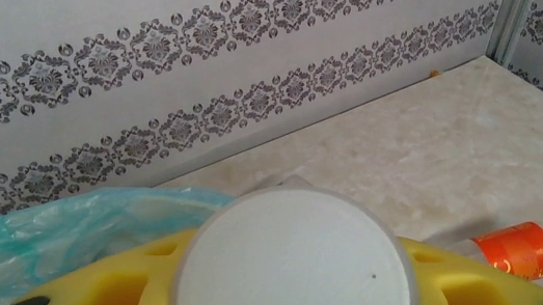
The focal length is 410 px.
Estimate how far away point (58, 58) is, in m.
0.422
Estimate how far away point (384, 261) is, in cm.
6.6
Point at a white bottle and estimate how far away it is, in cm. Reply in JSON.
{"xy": [294, 272], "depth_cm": 6.4}
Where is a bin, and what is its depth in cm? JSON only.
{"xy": [60, 230], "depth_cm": 19.1}
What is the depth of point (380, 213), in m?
0.530
